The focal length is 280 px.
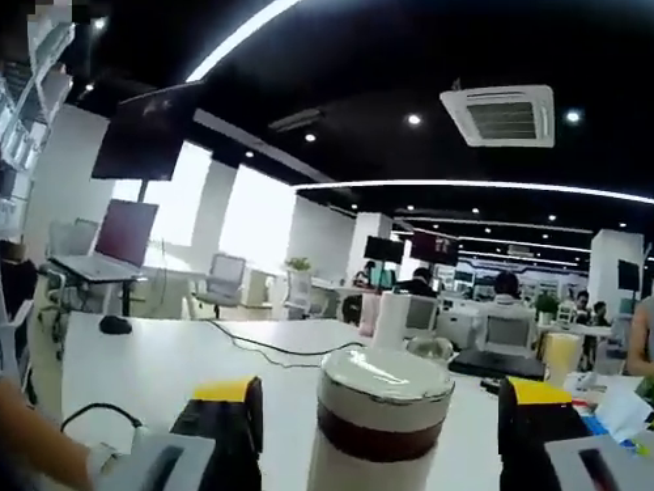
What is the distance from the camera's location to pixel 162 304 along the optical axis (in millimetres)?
2327

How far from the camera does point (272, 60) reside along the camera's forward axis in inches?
98.57

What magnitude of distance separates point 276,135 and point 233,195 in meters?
1.420

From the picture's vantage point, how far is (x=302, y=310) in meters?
3.544

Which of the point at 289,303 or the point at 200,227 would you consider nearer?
the point at 289,303

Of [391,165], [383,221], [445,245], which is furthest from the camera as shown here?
[383,221]

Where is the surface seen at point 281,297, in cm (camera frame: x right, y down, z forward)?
(-73.0, 81.7, 430.6)

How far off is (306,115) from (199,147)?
2135 millimetres

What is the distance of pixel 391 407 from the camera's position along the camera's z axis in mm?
83

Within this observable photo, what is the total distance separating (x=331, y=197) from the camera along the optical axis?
6.186 metres

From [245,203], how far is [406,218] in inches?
139.17

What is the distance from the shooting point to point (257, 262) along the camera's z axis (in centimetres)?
542.2

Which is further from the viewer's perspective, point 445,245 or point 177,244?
point 177,244

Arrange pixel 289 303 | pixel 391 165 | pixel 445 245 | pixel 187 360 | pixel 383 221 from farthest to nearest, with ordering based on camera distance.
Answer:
pixel 383 221
pixel 391 165
pixel 289 303
pixel 445 245
pixel 187 360

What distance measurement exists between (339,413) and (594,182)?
4623 millimetres

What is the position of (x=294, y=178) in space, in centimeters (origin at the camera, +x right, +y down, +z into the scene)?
(-71.0, -141.9, 578.6)

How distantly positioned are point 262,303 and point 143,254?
4.058 meters

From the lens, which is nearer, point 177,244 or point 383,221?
point 177,244

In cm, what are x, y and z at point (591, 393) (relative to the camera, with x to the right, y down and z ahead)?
(59.1, 34.6, 33.9)

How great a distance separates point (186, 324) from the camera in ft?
2.587

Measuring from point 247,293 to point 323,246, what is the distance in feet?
7.767

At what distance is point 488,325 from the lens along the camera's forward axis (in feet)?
5.973

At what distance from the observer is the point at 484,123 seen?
7.090ft
